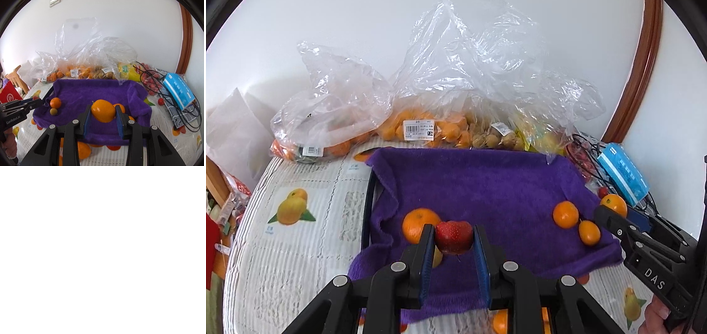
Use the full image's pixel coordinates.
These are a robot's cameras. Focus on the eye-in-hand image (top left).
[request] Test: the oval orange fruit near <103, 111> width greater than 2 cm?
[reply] Yes.
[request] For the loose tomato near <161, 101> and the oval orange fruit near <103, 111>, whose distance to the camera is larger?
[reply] loose tomato
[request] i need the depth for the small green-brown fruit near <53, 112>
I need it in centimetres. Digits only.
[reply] 20.5
